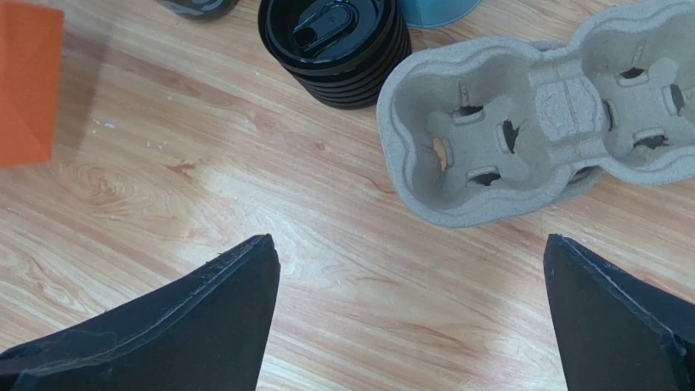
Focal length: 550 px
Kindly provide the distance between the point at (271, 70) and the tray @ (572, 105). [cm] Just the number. 24.9
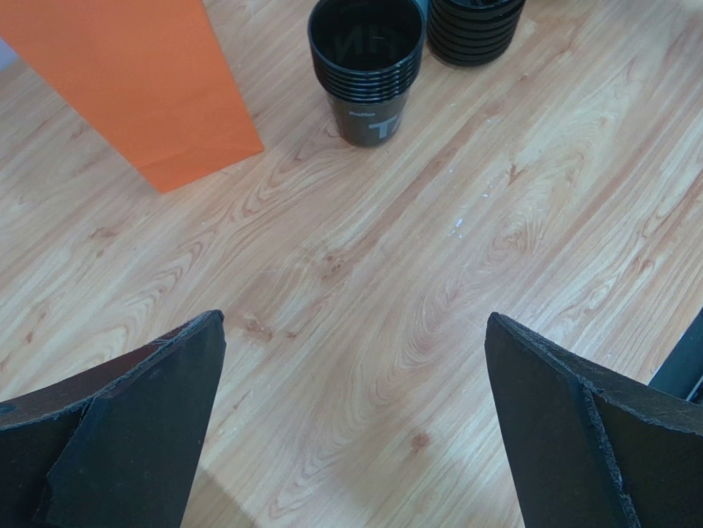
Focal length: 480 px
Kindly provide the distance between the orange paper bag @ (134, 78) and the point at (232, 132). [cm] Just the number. 10.8
